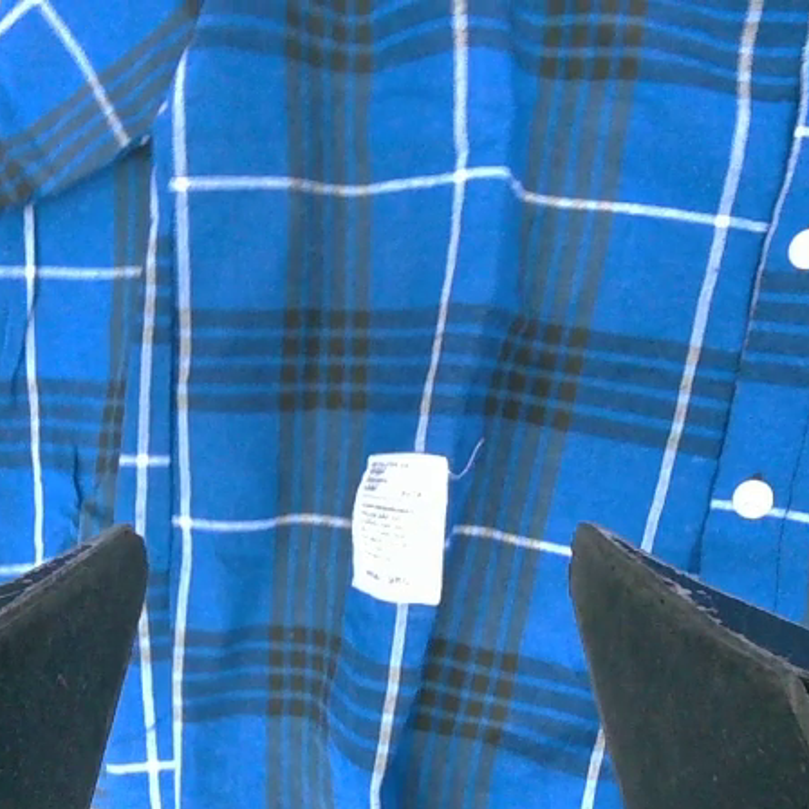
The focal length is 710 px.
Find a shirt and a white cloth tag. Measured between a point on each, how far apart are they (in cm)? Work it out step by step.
Shirt: pixel (609, 257), depth ~ 25.0 cm
White cloth tag: pixel (399, 504), depth ~ 24.3 cm
Offset in the image plane ~ 11.4 cm
Depth offset = 25.0 - 24.3 = 0.7 cm
Distance = sqrt(offset in the image plane**2 + depth offset**2) = sqrt(11.4**2 + 0.7**2) = 11.4 cm
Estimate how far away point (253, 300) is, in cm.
26.1
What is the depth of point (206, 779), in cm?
28.6
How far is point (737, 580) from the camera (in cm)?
24.2
